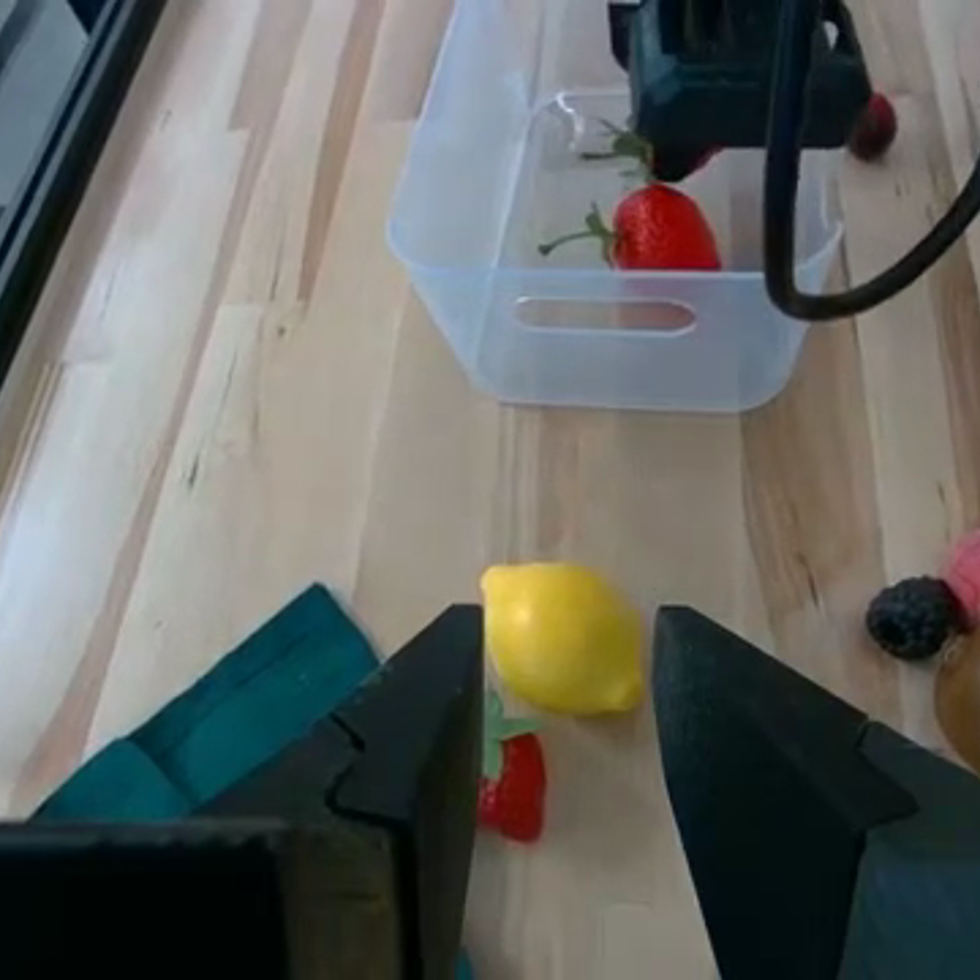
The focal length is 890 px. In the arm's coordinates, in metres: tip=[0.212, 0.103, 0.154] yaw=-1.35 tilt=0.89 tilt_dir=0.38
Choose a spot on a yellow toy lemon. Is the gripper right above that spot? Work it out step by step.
Yellow toy lemon: pixel (562, 622)
Going straight down, the gripper lands at: (659, 856)
Error right in the image ≈ -0.022 m
Error up in the image ≈ 0.061 m
Image right, in the arm's axes = (cos(yaw), sin(yaw)) = (cos(-1.35), sin(-1.35)) = (0.219, -0.976)
Image up, in the arm's axes = (-sin(yaw), cos(yaw)) = (0.976, 0.219)
Move = error right · image right + error up · image up = -0.022 · (0.219, -0.976) + 0.061 · (0.976, 0.219) = (0.055, 0.035) m
New position = tip + move = (0.212, 0.103) + (0.055, 0.035) = (0.267, 0.138) m
Distance to move = √(0.055² + 0.035²) = 0.065 m
Lined up (within 0.02 m)? 0.065 ≥ 0.02, so no
